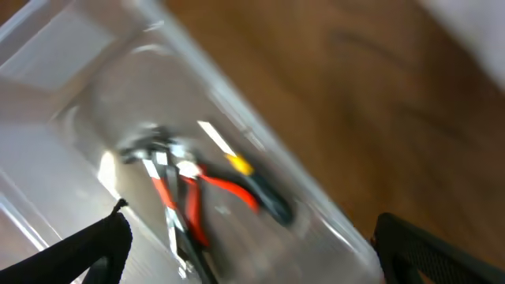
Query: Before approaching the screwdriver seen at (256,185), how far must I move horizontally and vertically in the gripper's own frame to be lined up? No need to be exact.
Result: 0.01m to the right / 0.09m down
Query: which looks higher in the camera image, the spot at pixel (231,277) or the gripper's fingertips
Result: The gripper's fingertips
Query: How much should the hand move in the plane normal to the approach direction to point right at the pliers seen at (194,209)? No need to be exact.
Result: 0.06m to the left / 0.12m down
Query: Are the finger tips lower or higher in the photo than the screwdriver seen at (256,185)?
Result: Lower
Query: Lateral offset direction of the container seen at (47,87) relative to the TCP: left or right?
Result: Left
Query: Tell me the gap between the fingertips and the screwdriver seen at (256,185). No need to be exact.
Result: About 0.18m
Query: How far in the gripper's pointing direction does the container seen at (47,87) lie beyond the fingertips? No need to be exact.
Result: About 0.18m
